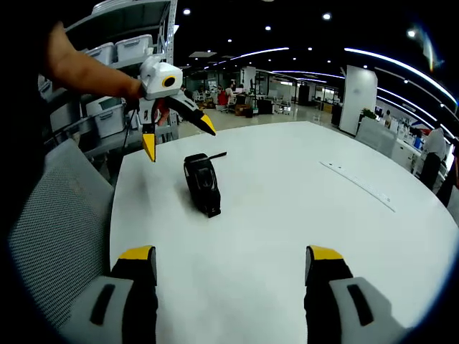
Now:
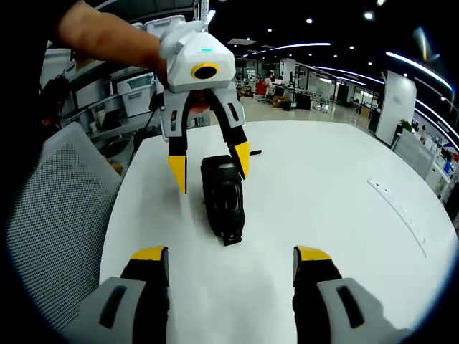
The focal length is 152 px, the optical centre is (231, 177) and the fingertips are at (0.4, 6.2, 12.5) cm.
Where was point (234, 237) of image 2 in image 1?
[215, 210]
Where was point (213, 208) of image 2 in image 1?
[197, 189]
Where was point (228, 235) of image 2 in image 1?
[210, 209]
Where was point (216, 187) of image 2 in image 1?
[197, 172]
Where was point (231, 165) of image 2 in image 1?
[205, 158]
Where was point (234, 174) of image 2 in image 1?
[209, 164]
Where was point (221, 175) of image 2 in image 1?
[199, 165]
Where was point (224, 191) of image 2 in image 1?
[203, 174]
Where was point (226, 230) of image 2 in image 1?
[208, 205]
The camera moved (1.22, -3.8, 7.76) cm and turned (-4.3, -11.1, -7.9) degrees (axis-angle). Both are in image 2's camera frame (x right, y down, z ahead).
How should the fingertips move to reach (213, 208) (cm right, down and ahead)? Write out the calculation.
In image 1: (197, 189)
Lens distortion: small
With the camera's turn undone = (197, 189) rotated by (4.3, 11.1, 7.9) degrees = (226, 175)
Disparity in y = 175 - 208 = -33 px
Pixels from centre = 175 - 177 = -2 px
Depth = (focal length * move down - pixels from centre * move ahead) / disparity = (152 * (-3.8) - (-2) * 7.76) / (-33) = (-577.6 - (-15.52)) / (-33) = -562.08 / (-33) = 17.0 cm
Right of the camera: about -2.1 cm
Down from the camera: about 3.6 cm
From the fingertips = (right, down, depth) - fingertips = (-2.1, 3.6, 17.0) - (0.4, 6.2, 12.5) = (-2.5, -2.6, 4.5) cm
Between the fingers? no
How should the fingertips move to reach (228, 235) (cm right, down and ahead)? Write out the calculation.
In image 1: (210, 209)
Lens distortion: small
With the camera's turn undone = (210, 209) rotated by (4.3, 11.1, 7.9) degrees = (236, 196)
Disparity in y = 196 - 235 = -39 px
Pixels from centre = 196 - 177 = 19 px
Depth = (focal length * move down - pixels from centre * move ahead) / disparity = (152 * (-3.8) - 19 * 7.76) / (-39) = (-577.6 - 147.44) / (-39) = -725.04 / (-39) = 18.6 cm
Right of the camera: about -0.4 cm
Down from the camera: about 7.5 cm
From the fingertips = (right, down, depth) - fingertips = (-0.4, 7.5, 18.6) - (0.4, 6.2, 12.5) = (-0.8, 1.3, 6.1) cm
Between the fingers? no
